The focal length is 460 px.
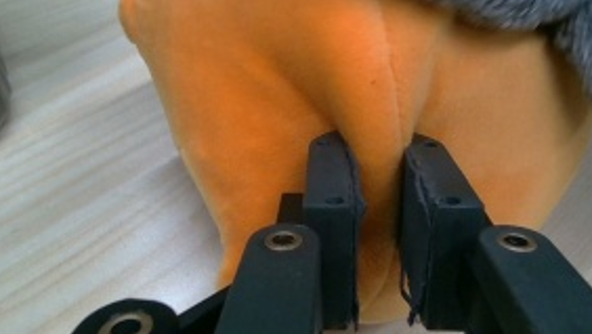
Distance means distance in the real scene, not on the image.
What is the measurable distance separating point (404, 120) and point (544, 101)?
0.160ft

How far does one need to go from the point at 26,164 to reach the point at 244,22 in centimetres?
11.4

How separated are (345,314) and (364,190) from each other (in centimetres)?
2.5

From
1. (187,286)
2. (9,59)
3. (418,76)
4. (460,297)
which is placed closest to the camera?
(460,297)

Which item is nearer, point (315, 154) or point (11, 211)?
point (315, 154)

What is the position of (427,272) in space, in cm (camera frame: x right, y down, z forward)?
(2.2, 1.7, 7.4)

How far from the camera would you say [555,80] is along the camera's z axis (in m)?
0.108

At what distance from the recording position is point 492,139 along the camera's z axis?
0.325 ft

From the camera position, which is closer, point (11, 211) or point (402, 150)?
point (402, 150)

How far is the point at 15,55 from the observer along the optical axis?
0.679ft

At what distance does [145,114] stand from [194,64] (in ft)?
0.319

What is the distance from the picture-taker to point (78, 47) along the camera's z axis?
0.213 metres

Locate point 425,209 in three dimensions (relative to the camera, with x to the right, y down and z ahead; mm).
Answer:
(21, 7, 74)

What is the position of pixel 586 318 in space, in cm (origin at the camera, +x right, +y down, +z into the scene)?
(3.4, 1.8, 5.2)

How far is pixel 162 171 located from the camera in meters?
0.174

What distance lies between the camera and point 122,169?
0.174 metres

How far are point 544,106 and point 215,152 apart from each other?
0.083 metres

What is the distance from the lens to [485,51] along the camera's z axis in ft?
0.336

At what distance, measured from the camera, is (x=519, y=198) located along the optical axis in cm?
11.2

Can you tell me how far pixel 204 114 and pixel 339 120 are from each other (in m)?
0.031

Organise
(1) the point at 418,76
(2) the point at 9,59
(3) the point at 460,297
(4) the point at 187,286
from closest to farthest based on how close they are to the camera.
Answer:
(3) the point at 460,297
(1) the point at 418,76
(4) the point at 187,286
(2) the point at 9,59

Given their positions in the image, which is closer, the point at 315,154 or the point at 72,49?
the point at 315,154

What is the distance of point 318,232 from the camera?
2.93 inches
